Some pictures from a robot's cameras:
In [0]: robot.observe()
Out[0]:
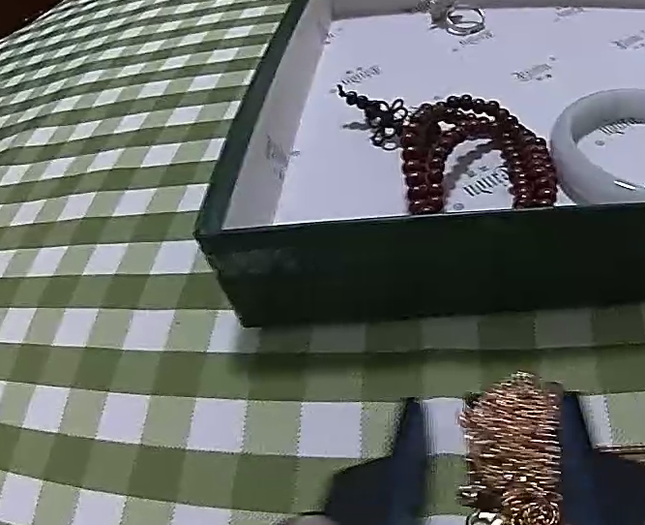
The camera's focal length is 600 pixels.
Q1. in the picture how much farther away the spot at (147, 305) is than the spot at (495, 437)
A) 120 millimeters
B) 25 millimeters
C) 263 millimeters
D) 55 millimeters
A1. D

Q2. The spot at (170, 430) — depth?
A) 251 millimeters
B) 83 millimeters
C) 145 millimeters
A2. C

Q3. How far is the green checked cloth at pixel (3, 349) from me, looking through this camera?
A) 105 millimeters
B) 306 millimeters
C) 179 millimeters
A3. C

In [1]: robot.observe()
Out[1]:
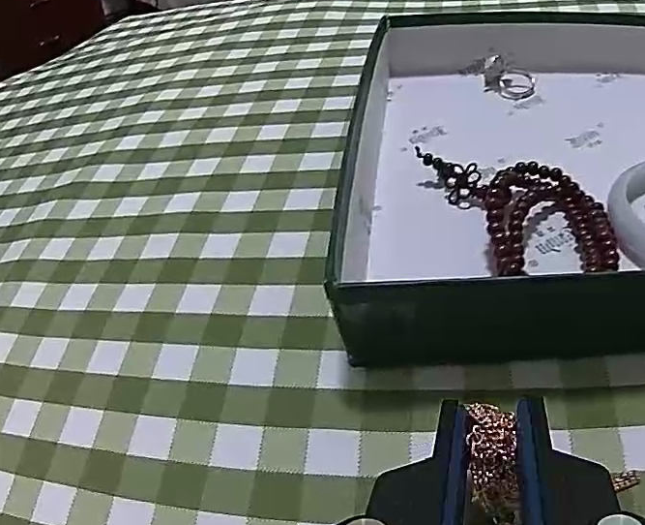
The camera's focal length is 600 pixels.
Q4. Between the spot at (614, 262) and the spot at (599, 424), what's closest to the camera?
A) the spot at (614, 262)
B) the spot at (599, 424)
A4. B

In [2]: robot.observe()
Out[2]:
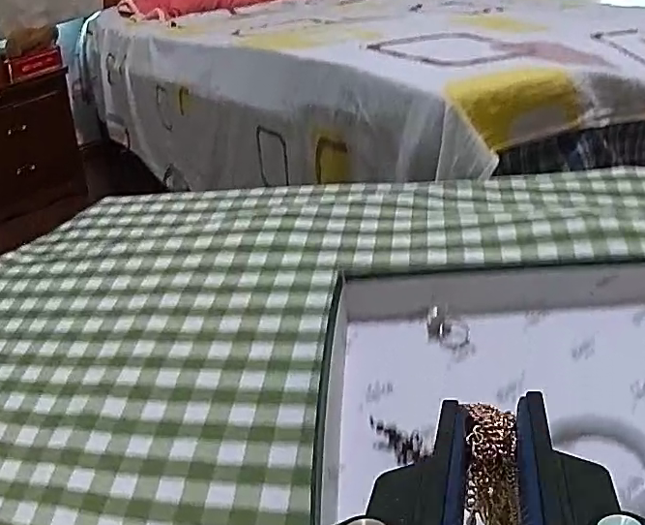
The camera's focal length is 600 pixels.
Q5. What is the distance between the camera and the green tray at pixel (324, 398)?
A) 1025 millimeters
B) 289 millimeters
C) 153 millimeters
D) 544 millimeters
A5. B

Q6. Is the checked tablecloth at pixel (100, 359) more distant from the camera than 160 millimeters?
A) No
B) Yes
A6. B

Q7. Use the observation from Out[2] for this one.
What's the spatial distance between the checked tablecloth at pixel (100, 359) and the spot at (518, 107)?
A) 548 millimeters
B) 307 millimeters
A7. A

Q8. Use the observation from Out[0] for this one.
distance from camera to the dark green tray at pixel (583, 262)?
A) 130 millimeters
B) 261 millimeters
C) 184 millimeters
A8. A

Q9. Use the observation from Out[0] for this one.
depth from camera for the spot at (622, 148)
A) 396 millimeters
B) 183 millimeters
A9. B

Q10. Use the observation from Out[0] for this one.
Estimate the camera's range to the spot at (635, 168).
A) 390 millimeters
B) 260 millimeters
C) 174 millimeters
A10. C

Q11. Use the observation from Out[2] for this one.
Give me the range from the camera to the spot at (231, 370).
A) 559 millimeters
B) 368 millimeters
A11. B

